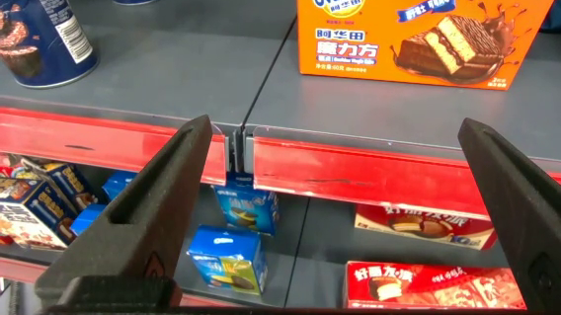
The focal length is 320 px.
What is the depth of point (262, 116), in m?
0.252
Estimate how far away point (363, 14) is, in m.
0.247
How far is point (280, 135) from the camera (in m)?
0.244
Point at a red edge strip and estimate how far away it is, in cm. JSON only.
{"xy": [359, 176], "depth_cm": 24.0}
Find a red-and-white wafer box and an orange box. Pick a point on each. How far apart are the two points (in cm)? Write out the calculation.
Red-and-white wafer box: at (385, 285), depth ~ 47.0 cm
Orange box: at (429, 22), depth ~ 24.9 cm
Gap in the image plane ~ 30.8 cm
Depth gap = 47.0 - 24.9 = 22.1 cm
Straight-line distance = sqrt(gap in the image plane**2 + depth gap**2) = sqrt(30.8**2 + 22.1**2) = 37.9 cm
